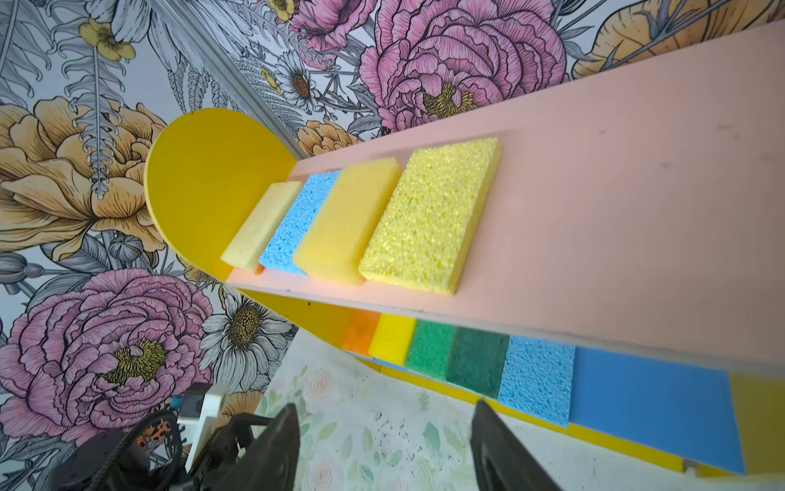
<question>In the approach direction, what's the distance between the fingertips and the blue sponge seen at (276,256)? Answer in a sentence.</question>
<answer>The forward offset of the blue sponge seen at (276,256) from the gripper's fingertips along the gripper's pointing direction is 7.6 in.</answer>
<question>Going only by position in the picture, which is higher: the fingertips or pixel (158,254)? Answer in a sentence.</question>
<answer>Pixel (158,254) is higher in the picture.</answer>
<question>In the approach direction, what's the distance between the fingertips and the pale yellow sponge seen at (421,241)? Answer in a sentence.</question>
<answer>The forward offset of the pale yellow sponge seen at (421,241) from the gripper's fingertips along the gripper's pointing direction is 4.6 in.</answer>
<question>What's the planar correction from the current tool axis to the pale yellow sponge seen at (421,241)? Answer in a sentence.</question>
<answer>Lining up the fingers on the pale yellow sponge seen at (421,241) means moving them 1.1 in right and 0.4 in up.</answer>
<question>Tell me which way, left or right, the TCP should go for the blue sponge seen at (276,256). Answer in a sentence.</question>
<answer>To grasp the blue sponge seen at (276,256), the jaws have to slide left.</answer>
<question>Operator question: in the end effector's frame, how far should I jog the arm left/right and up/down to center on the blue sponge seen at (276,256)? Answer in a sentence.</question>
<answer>In the tool frame, pointing the fingers straight at the blue sponge seen at (276,256) calls for a shift of 4.3 in left and 1.5 in down.</answer>
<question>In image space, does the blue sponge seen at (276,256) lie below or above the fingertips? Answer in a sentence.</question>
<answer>The blue sponge seen at (276,256) appears above the fingertips in the picture.</answer>
